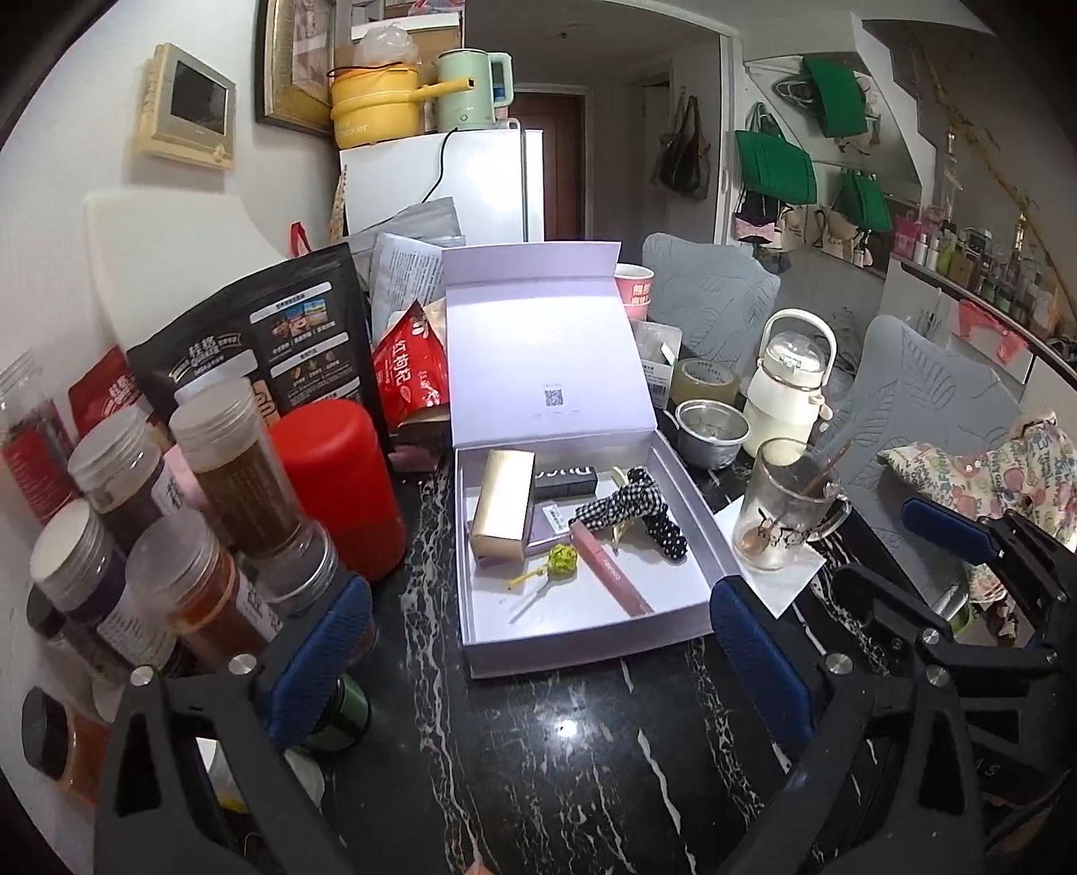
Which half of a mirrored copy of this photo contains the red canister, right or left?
right
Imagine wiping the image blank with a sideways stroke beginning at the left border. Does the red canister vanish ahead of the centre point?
yes
